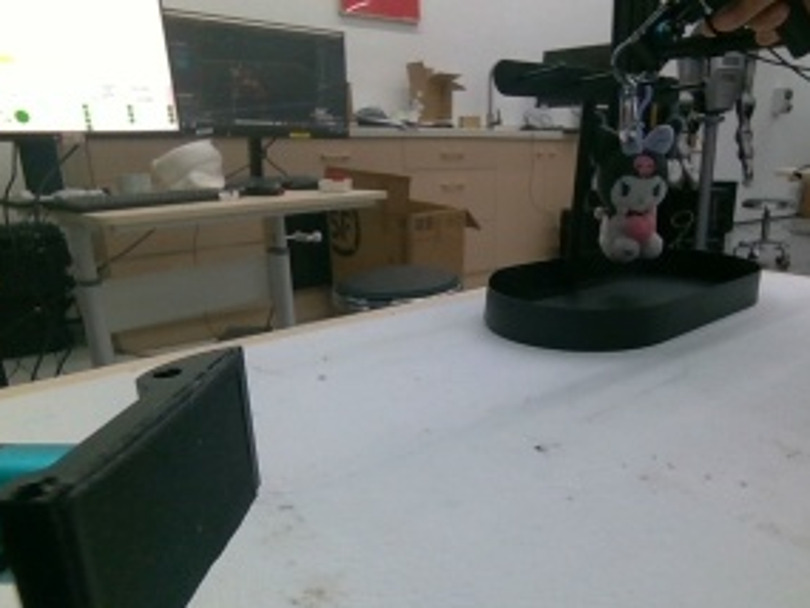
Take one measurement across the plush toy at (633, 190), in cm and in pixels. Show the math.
Physical span ≈ 10.2 cm
Opposite edges: (633, 140), (633, 257)
Span in pixels = 257 − 140 = 117 px
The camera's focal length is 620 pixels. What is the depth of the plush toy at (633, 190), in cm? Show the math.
Depth = focal length × physical span / span in pixels = 620 × 10.2 / 117 = 54.1 cm
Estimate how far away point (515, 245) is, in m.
3.417
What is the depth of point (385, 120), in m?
2.891
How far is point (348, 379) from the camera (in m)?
0.375
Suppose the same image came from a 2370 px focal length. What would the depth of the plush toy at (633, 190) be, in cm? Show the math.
Depth = focal length × physical span / span in pixels = 2370 × 10.2 / 117 = 206.6 cm
